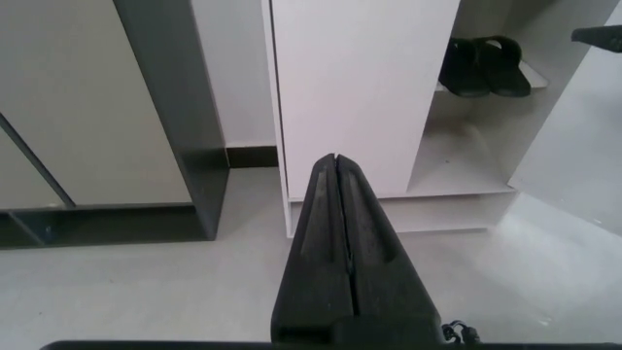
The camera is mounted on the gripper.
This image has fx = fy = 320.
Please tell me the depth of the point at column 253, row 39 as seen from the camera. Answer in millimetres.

678mm

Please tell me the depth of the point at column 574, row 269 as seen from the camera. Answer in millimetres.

664mm

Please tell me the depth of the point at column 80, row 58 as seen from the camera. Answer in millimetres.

431mm

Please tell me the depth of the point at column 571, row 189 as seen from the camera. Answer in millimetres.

559mm

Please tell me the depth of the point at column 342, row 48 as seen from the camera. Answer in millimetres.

433mm

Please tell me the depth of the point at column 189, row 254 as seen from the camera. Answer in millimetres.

703mm

